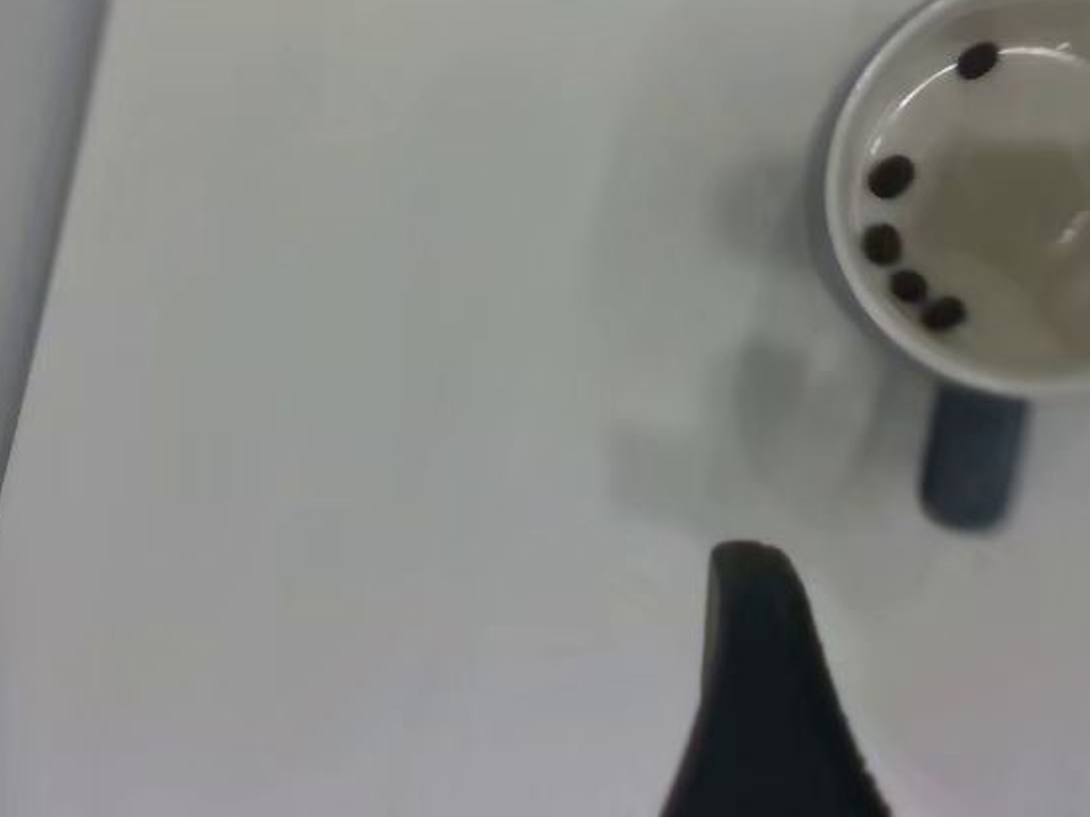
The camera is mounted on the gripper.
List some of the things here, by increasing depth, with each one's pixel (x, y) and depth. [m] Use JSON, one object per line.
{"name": "coffee bean", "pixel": [977, 60], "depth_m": 0.314}
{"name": "coffee bean", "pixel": [947, 313], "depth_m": 0.314}
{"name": "coffee bean", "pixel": [907, 285], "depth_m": 0.318}
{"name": "coffee bean", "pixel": [889, 178], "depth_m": 0.321}
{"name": "coffee bean", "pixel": [881, 244], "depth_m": 0.321}

